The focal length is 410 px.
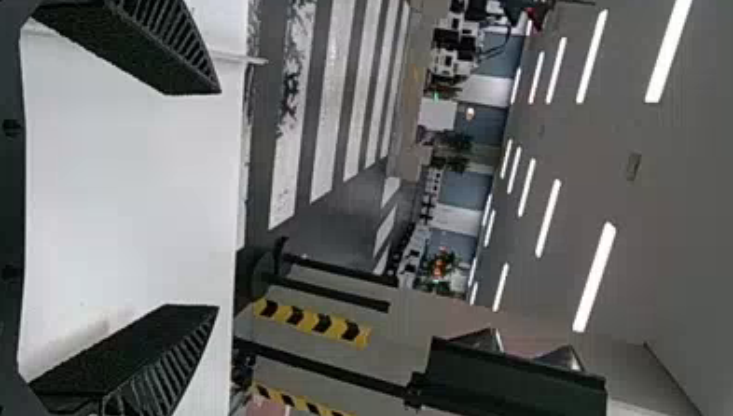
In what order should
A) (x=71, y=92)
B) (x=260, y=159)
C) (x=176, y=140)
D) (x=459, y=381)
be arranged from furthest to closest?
(x=260, y=159), (x=459, y=381), (x=176, y=140), (x=71, y=92)

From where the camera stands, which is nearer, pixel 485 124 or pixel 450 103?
pixel 450 103

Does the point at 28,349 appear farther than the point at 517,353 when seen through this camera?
No

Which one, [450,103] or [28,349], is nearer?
[28,349]

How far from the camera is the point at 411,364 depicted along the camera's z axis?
2.54 meters

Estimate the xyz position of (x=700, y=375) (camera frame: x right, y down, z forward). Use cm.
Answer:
(192.4, 96.9, 234.5)

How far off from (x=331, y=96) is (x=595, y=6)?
5.09 m

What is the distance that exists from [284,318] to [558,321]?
3693 mm

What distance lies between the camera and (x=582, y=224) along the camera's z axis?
4.76 m

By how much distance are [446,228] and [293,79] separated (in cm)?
1371.3

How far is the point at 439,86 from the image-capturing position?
386.75 inches

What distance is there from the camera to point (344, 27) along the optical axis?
331.6cm

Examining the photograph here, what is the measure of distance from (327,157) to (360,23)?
1304 millimetres

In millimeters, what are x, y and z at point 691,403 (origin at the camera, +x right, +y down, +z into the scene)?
(1867, 1129, 2346)

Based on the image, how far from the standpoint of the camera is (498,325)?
292.8cm

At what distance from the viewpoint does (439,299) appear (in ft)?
10.49

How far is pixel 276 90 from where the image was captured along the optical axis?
2.40 m

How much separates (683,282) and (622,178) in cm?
152.6

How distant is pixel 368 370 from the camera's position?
2.61 meters

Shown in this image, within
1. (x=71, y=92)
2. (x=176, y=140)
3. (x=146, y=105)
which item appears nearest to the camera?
(x=71, y=92)

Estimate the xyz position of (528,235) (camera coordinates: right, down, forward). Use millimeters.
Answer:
(2949, 507, 7377)

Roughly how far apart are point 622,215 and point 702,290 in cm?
137.9

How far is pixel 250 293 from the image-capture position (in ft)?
8.62
